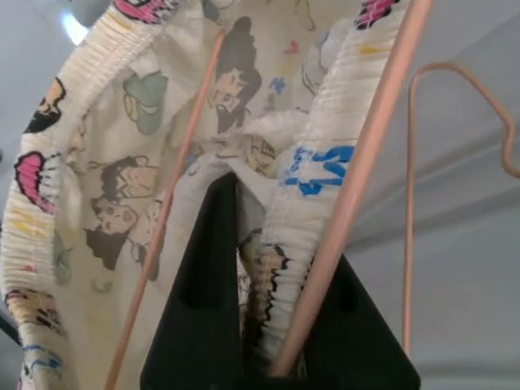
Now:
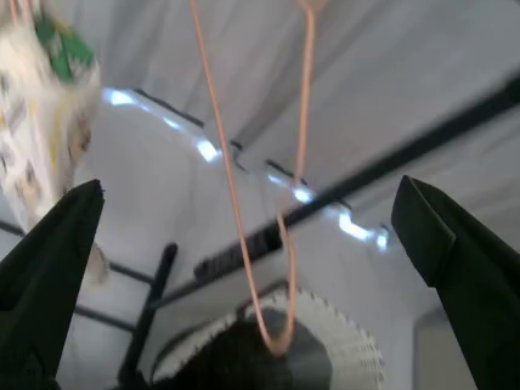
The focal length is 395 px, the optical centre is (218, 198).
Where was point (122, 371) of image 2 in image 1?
out of view
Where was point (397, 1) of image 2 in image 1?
out of view
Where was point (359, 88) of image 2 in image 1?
[455, 261]
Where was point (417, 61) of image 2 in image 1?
out of view
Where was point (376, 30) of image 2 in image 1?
[501, 216]
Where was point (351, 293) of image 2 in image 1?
out of view
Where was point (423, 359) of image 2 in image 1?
out of view
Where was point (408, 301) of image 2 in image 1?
out of view
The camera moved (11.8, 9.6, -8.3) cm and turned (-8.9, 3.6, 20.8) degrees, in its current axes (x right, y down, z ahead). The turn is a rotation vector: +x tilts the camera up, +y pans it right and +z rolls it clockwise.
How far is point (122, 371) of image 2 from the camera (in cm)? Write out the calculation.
Match in image 1: out of view, so can't triangulate
Depth by eye ≈ 104.1 cm
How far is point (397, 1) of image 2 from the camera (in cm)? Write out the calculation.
Match in image 1: out of view, so can't triangulate
Depth by eye ≈ 80.2 cm
